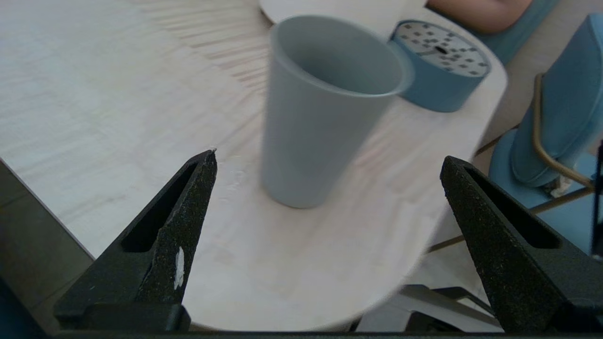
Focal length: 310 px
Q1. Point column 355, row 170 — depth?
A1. About 272 mm.

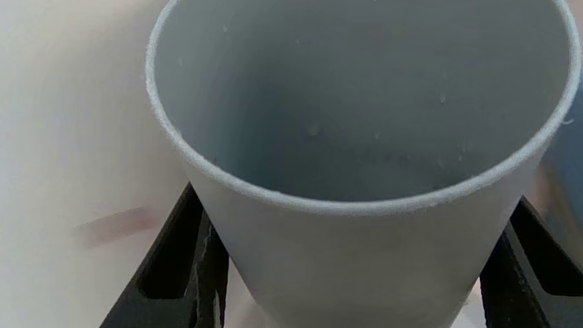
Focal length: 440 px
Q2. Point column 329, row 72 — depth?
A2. About 122 mm.

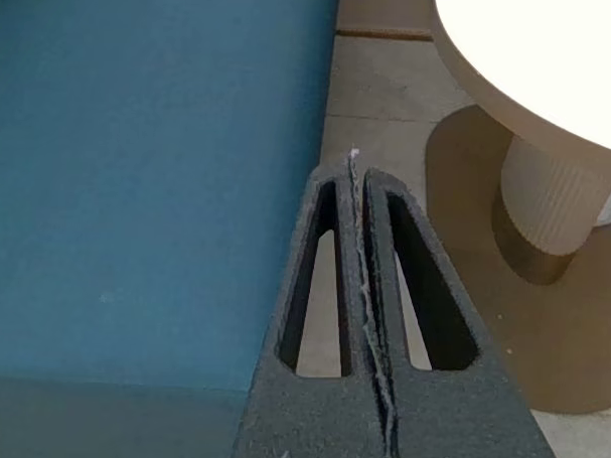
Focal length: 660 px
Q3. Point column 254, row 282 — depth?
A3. About 603 mm.

